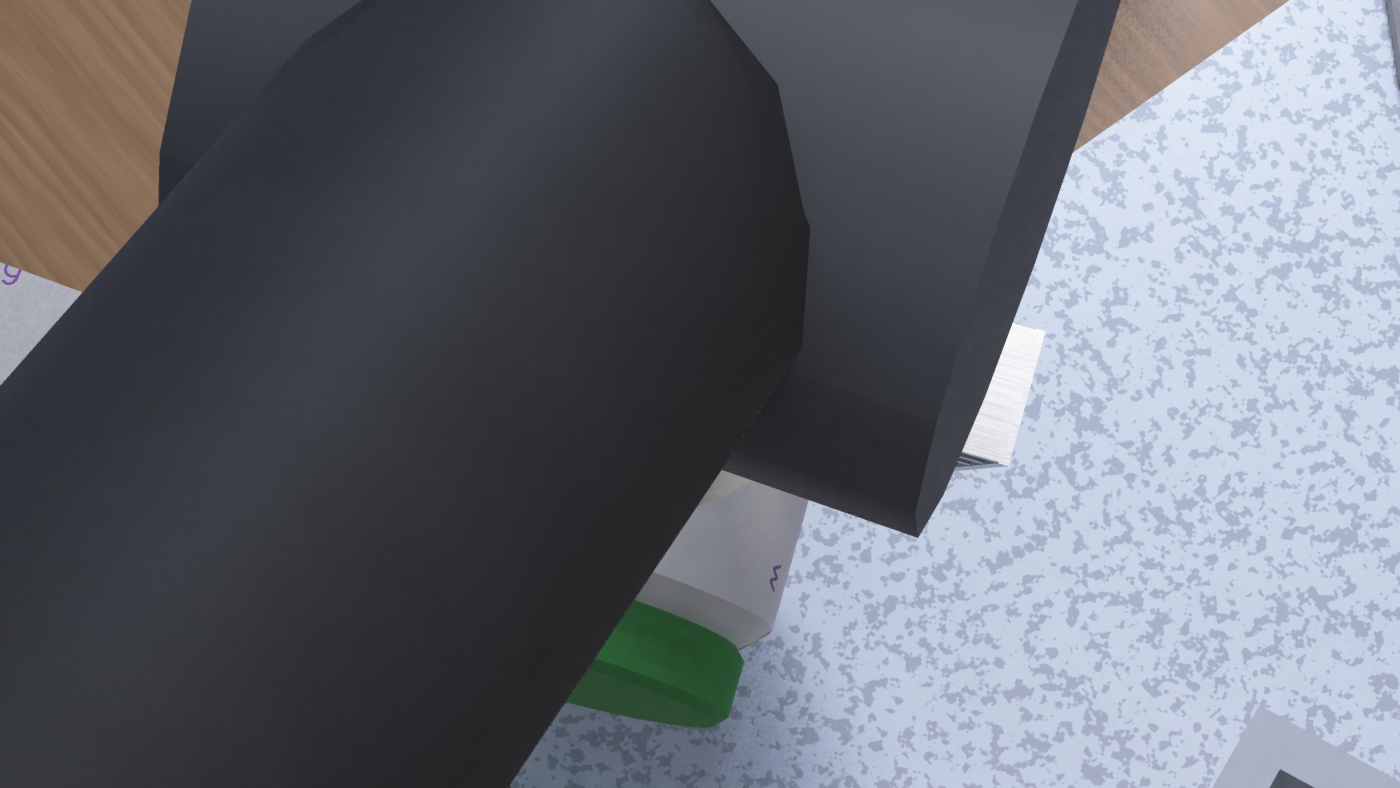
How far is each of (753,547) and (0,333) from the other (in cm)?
17.9

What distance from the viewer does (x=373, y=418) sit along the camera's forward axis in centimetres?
62.7

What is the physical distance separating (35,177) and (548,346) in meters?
0.523

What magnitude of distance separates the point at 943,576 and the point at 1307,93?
13.6 cm

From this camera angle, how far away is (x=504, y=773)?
638 mm

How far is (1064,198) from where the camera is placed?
3.813 feet

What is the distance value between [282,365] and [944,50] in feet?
0.384

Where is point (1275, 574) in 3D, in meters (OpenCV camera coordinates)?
(0.118, 0.037, 1.131)

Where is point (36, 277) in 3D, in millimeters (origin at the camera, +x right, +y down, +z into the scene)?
(-135, -24, 1118)

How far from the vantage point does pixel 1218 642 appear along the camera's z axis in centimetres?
112.5

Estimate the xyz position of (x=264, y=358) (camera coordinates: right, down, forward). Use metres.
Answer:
(-0.050, -0.004, 0.630)

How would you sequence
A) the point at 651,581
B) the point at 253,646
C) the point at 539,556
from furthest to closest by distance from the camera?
the point at 651,581 > the point at 539,556 > the point at 253,646

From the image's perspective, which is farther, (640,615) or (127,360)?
(640,615)

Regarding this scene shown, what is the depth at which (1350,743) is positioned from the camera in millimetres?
1117

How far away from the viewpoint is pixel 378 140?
2.190ft

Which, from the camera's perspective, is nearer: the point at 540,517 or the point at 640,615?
the point at 540,517

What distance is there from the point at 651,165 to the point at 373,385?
2.63 inches

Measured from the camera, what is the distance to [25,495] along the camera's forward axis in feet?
1.995

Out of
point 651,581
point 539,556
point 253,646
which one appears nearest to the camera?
point 253,646

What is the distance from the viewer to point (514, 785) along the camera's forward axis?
1109mm

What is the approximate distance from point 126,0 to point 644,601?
23.2 centimetres

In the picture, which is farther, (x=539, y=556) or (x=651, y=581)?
(x=651, y=581)

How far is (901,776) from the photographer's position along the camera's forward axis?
1112mm
